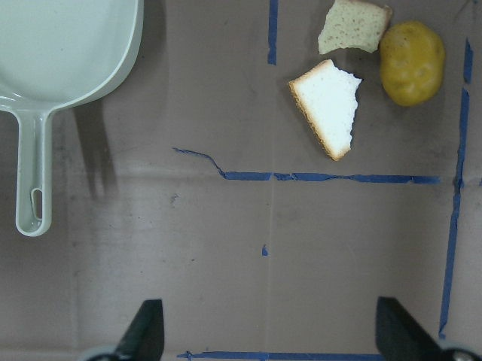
how far r the fingers from the yellow-brown potato at (412, 63)
Report lengths in centimetres.
Answer: 33.2 centimeters
What distance is the pale green dustpan at (59, 44) from the robot's fingertips in centimetres?
Answer: 40.3 centimeters
